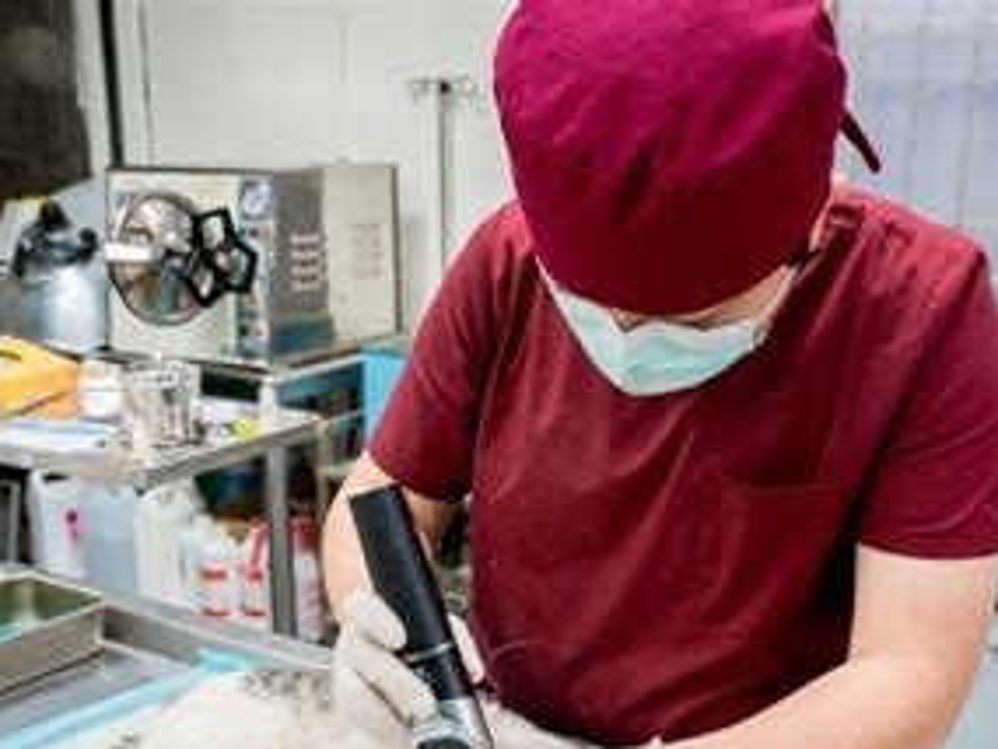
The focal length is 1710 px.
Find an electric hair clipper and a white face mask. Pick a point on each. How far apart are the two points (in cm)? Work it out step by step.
Electric hair clipper: at (421, 635), depth ~ 119.1 cm
White face mask: at (663, 344), depth ~ 115.1 cm
Gap in the image plane ~ 25.8 cm
Depth gap = 119.1 - 115.1 = 4.0 cm
Straight-line distance = sqrt(gap in the image plane**2 + depth gap**2) = sqrt(25.8**2 + 4.0**2) = 26.1 cm
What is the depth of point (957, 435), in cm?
116.4
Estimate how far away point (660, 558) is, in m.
1.265
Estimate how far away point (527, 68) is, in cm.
103.4
